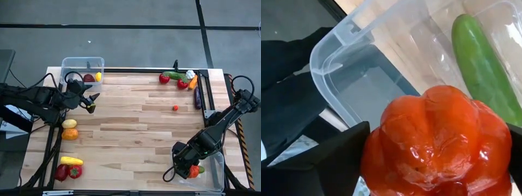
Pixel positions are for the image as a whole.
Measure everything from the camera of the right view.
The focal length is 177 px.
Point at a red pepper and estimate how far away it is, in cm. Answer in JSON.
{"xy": [437, 131], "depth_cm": 7.3}
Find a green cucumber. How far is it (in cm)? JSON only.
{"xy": [486, 71], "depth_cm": 22.2}
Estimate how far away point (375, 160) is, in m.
0.079
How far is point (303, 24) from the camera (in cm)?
131.4
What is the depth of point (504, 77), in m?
0.229
